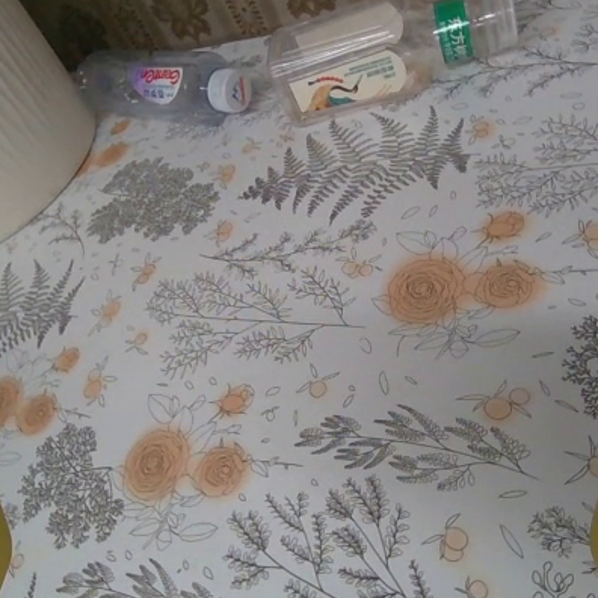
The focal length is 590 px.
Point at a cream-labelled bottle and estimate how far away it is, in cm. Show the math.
Position in the image: (376, 50)
Edges: (272, 79), (516, 15)
Size in the image = √((516 − 272)² + (79 − 15)²) = 252 px
Physical size ≈ 16.1 cm
Distance = focal length × physical size ÷ size in the image = 590 × 16.1 ÷ 252 = 37.7 cm
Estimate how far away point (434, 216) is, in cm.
34.3
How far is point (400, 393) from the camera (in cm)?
28.7
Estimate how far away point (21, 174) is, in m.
0.484
